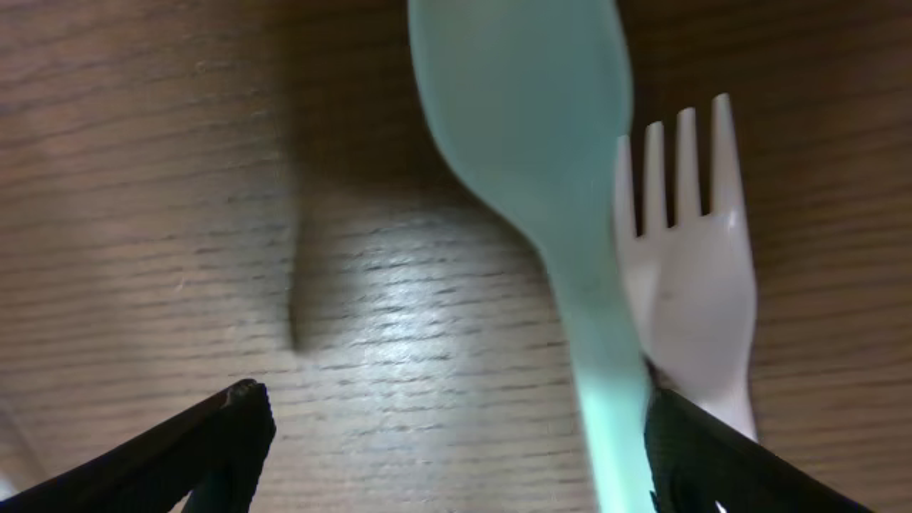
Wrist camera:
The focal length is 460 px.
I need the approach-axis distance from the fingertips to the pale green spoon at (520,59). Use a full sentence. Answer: The along-axis distance from the fingertips to the pale green spoon at (520,59) works out to 1.3 centimetres.
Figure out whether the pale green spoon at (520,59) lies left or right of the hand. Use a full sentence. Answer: Compared with the jaws, the pale green spoon at (520,59) is off to the right.
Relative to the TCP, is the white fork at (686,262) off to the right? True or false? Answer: true
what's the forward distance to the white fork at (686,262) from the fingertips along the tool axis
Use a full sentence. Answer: Along the tool axis, the white fork at (686,262) sits beyond the tool tip by 1.0 centimetres.
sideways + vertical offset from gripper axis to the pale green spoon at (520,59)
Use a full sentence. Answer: To line the gripper up with the pale green spoon at (520,59) in its own frame, it should move 1.2 centimetres to the right and 6.9 centimetres up.
